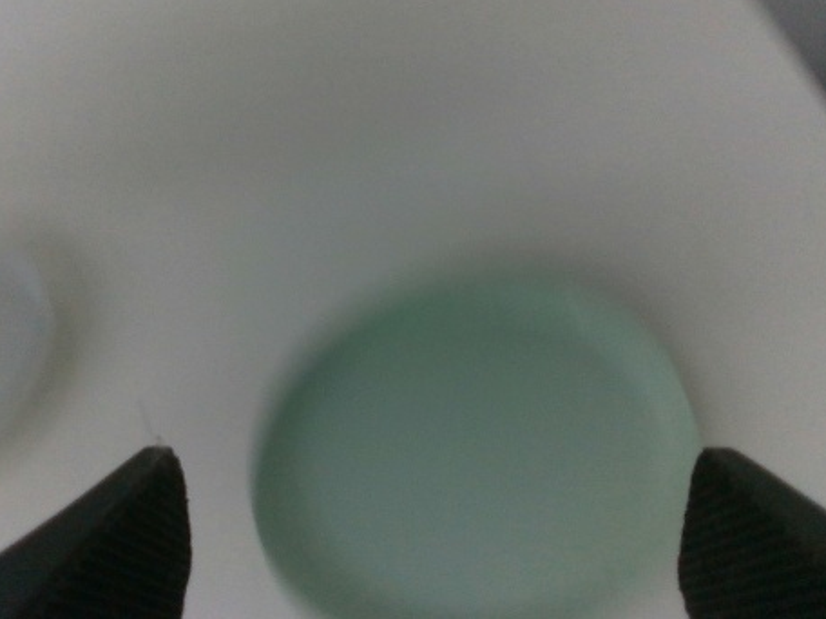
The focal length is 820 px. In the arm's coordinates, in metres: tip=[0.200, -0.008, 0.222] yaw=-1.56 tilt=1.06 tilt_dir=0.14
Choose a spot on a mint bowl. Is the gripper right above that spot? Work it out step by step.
Mint bowl: at (479, 442)
Spot straight below the gripper: below the picture
Error right in the picture ~ -0.016 m
Error up in the picture ~ 0.130 m
Picture right, in the arm's axes = (cos(yaw), sin(yaw)) = (cos(-1.56), sin(-1.56)) = (0.011, -1.000)
Picture up, in the arm's axes = (-sin(yaw), cos(yaw)) = (1.000, 0.011)
Move = error right * picture right + error up * picture up = -0.016 * (0.011, -1.000) + 0.130 * (1.000, 0.011) = (0.130, 0.017) m
Target = tip + move = (0.200, -0.008) + (0.130, 0.017) = (0.330, 0.009) m
Length of the move = sqrt(0.130**2 + 0.017**2) = 0.131 m
Lined up (within 0.02 m)? 0.131 >= 0.02, so no
